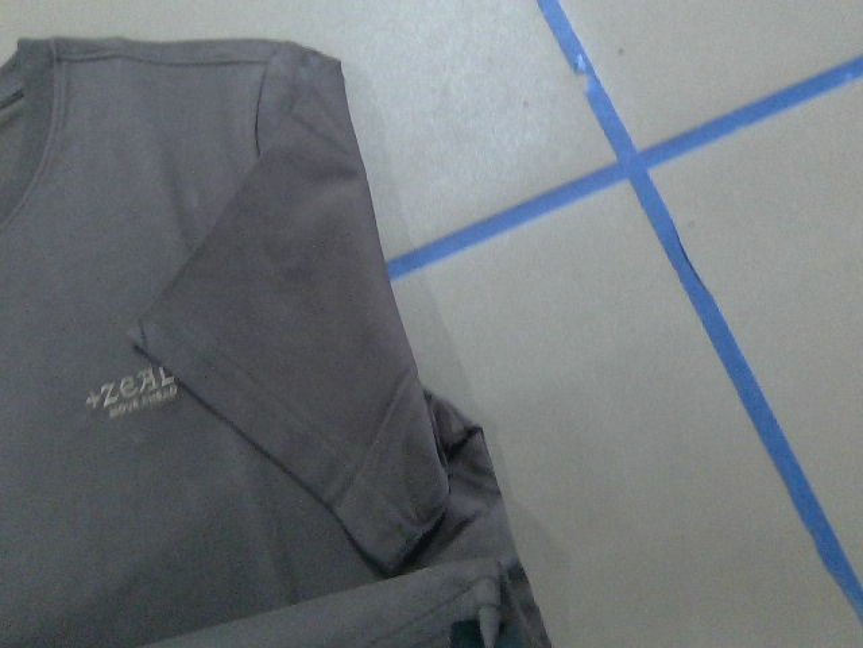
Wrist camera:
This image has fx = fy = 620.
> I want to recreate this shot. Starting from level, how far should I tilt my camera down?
about 77°
